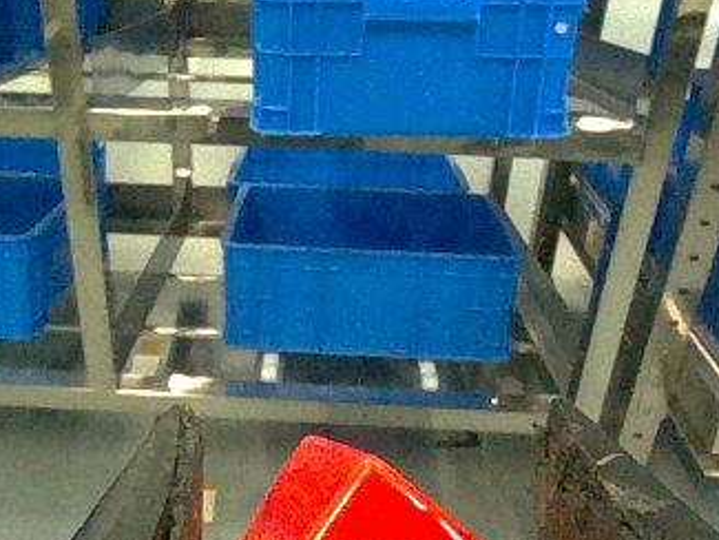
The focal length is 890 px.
(1) Can you tell how far point <403, 299> is from the camera? I need it in feet.
Solution: About 4.1 ft
(2) Could you figure out which of point <1, 1> and point <242, 279> is farther away?
Solution: Point <242, 279>
(3) in the picture how much farther away point <452, 406> is than point <459, 18>
I need it in feet.
Solution: About 1.3 ft
(4) Camera distance of point <403, 330>? I need it in feet.
Solution: About 4.2 ft
(5) What is the distance between the camera and point <120, 494>? I need it in feet.
Solution: About 0.3 ft
(6) Distance from point <403, 299> to point <242, 279>? I need it in feet.
Solution: About 0.7 ft
